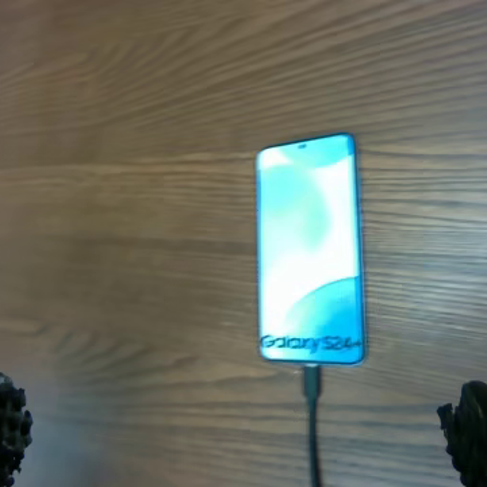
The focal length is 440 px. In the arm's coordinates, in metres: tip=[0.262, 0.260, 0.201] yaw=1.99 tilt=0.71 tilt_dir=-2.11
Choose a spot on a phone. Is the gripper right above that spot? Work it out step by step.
Phone: at (309, 215)
Where the gripper would land: (392, 336)
Error right in the image ~ -0.055 m
Error up in the image ~ 0.083 m
Image right, in the arm's axes = (cos(yaw), sin(yaw)) = (cos(1.99), sin(1.99)) = (-0.407, 0.913)
Image up, in the arm's axes = (-sin(yaw), cos(yaw)) = (-0.913, -0.407)
Move = error right * image right + error up * image up = -0.055 * (-0.407, 0.913) + 0.083 * (-0.913, -0.407) = (-0.053, -0.084) m
Goal = tip + move = (0.262, 0.260) + (-0.053, -0.084) = (0.209, 0.176) m
Distance to move = sqrt((-0.053)**2 + (-0.084)**2) = 0.099 m
Lined up (within 0.02 m)? 0.099 >= 0.02, so no
